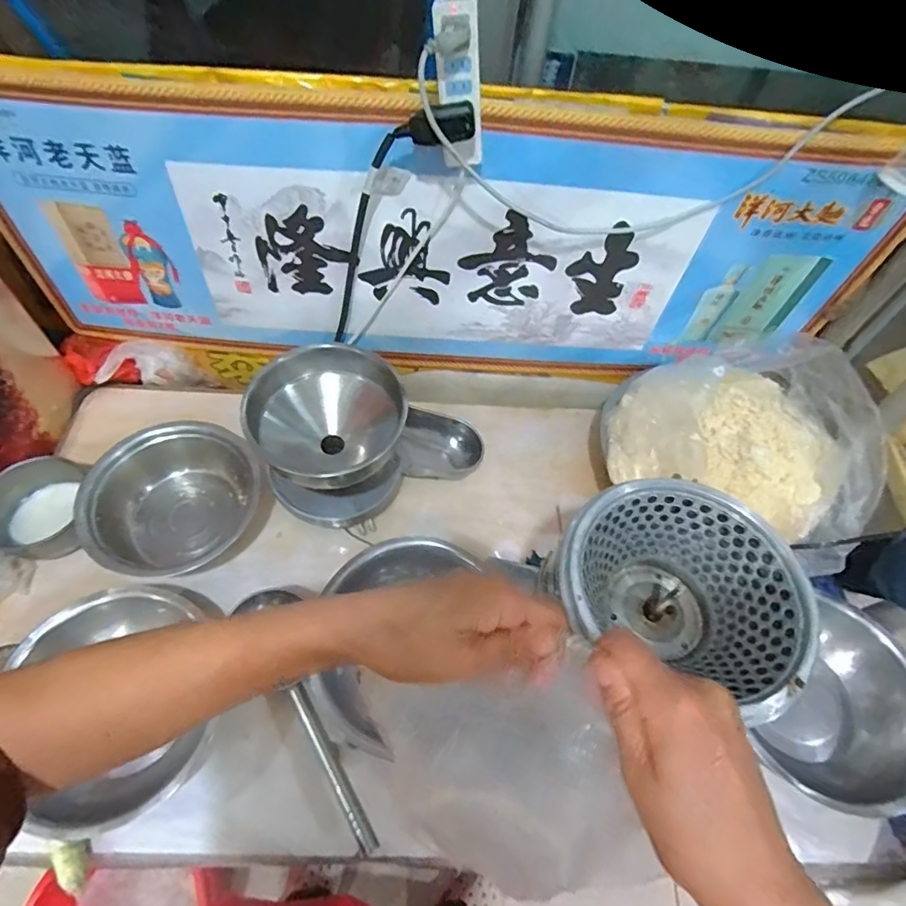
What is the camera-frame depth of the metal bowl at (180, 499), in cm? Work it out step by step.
Edges: (76, 498), (260, 498)
Physical span parallel to the image plane ≈ 32.5 cm
Span in pixels = 260 - 76 = 184 px
Focal length ≈ 520 px
Distance = focal length · physical span / span in pixels = 520 · 32.5 / 184 = 91.8 cm
